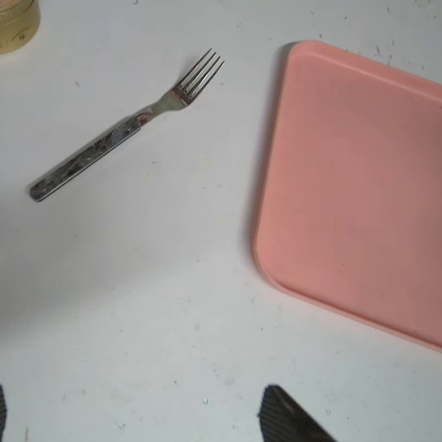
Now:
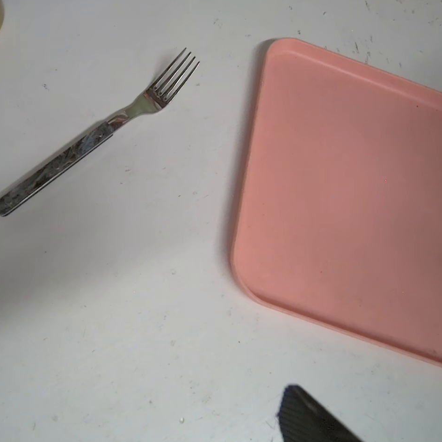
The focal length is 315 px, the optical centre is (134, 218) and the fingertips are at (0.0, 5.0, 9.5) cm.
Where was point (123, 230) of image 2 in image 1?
[149, 218]
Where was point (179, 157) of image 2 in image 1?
[203, 151]
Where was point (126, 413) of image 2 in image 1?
[151, 391]
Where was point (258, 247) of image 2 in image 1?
[281, 239]
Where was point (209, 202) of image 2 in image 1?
[232, 194]
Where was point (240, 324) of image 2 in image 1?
[263, 312]
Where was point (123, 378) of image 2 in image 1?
[149, 358]
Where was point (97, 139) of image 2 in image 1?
[125, 132]
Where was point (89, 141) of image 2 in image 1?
[118, 134]
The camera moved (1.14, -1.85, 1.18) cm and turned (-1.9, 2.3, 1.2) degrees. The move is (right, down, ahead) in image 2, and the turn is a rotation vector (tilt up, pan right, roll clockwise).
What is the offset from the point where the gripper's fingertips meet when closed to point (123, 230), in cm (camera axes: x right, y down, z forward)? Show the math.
Same point in image 1: (149, 218)
Lens distortion: small
Corrected for the turn = (149, 218) rotated by (1.9, -2.3, -1.2) degrees = (136, 207)
Disparity in y = 207 - 230 = -23 px
Pixels from centre = 207 - 218 = -11 px
Depth = (focal length * move down - pixels from centre * move ahead) / disparity = (315 * (-1.85) - (-11) * 1.18) / (-23) = (-582.75 - (-12.98)) / (-23) = -569.77 / (-23) = 24.8 cm
Right of the camera = (x - centre x) * depth / focal length = (123 - 134) * 24.8 / 315 = -0.9 cm
Down from the camera = (y - centre y) * depth / focal length = (230 - 218) * 24.8 / 315 = 0.9 cm
Offset = (right, down, depth) - fingertips = (-0.9, 0.9, 24.8) - (0.0, 5.0, 9.5) = (-0.9, -4.1, 15.3) cm
Is that point where the fingertips would close? no
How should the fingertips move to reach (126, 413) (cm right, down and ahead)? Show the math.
Same point in image 1: (151, 391)
Lens distortion: small
Corrected for the turn = (151, 391) rotated by (1.9, -2.3, -1.2) degrees = (142, 377)
Disparity in y = 377 - 413 = -36 px
Pixels from centre = 377 - 218 = 159 px
Depth = (focal length * move down - pixels from centre * move ahead) / disparity = (315 * (-1.85) - 159 * 1.18) / (-36) = (-582.75 - 187.62) / (-36) = -770.37 / (-36) = 21.4 cm
Right of the camera ≈ -0.5 cm
Down from the camera ≈ 12.4 cm
Offset = (right, down, depth) - fingertips = (-0.5, 12.4, 21.4) - (0.0, 5.0, 9.5) = (-0.5, 7.4, 11.9) cm
Is that point where the fingertips would close? no
